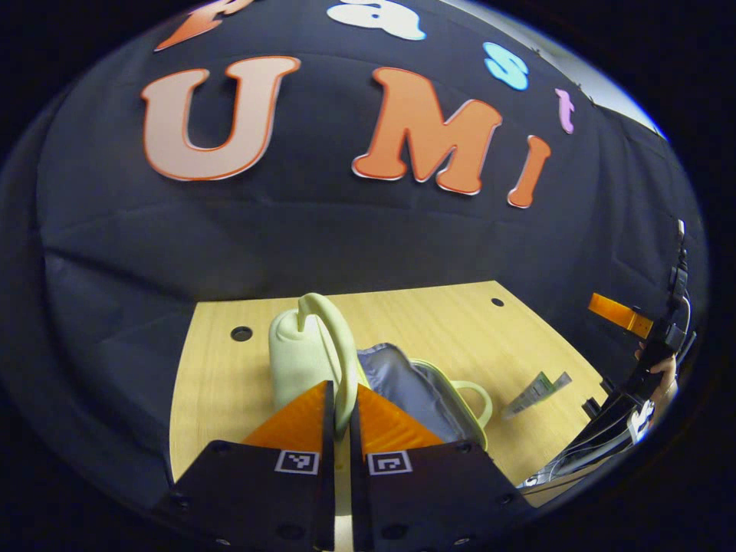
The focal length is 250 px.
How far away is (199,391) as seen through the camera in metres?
0.36

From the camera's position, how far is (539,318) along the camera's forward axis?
79.6 cm

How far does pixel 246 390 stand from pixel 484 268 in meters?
0.89

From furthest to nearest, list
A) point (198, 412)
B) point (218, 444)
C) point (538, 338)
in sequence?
1. point (538, 338)
2. point (198, 412)
3. point (218, 444)

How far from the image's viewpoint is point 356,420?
97mm

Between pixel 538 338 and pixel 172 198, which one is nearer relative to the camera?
pixel 172 198

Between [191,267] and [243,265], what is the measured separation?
0.474 feet

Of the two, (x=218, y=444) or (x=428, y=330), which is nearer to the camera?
(x=218, y=444)

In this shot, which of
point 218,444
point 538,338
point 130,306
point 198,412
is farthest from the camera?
point 538,338

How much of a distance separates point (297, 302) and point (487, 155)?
2.313ft

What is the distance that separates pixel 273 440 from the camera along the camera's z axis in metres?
0.07

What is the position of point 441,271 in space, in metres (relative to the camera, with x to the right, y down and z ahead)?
(0.251, -0.020, 0.803)

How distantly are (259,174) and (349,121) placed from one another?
217 mm

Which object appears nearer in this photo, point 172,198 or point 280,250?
point 172,198

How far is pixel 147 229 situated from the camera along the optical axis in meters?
0.39

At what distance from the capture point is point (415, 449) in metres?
0.07

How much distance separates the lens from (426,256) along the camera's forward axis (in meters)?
0.73

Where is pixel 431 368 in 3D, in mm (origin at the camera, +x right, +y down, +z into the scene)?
(134, 212, 458)

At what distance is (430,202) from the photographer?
0.59m

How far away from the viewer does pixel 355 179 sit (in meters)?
0.49

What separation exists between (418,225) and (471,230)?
0.603 feet

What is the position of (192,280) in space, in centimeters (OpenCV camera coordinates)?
(-46.3, 1.1, 52.9)

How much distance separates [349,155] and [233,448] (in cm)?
52.7
